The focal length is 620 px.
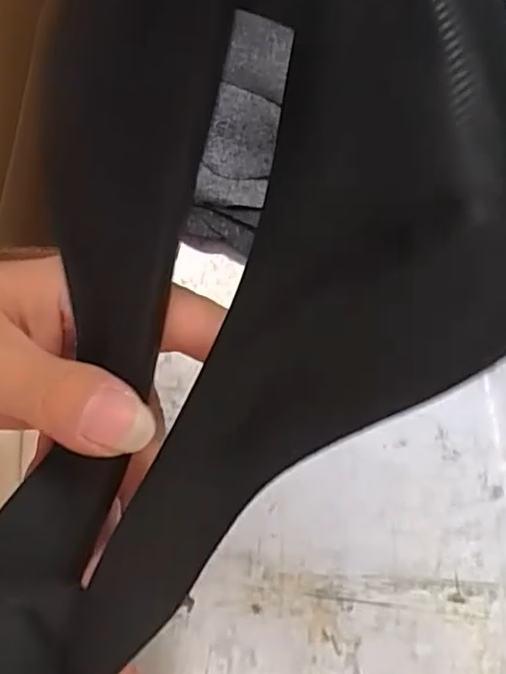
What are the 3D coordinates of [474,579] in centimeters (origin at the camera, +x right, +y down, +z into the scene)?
(9.1, 9.7, 29.1)

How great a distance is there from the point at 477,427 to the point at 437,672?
4.03 inches

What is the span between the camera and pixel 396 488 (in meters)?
0.302

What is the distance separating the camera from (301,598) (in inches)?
11.26

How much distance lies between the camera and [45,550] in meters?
0.211

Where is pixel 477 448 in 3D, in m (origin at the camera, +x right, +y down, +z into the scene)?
(0.102, 0.047, 0.309)

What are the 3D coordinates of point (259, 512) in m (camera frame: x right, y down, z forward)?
(0.001, 0.075, 0.298)

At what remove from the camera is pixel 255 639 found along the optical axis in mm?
280

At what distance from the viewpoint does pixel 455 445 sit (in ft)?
1.017

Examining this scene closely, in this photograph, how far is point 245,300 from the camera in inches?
6.77

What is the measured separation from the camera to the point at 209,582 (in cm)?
28.7

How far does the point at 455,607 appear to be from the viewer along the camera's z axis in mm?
287

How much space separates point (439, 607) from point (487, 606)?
0.020 metres

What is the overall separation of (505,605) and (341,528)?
0.071m

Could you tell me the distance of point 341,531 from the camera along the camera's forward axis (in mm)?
296

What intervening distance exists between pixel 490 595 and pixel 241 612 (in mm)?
105
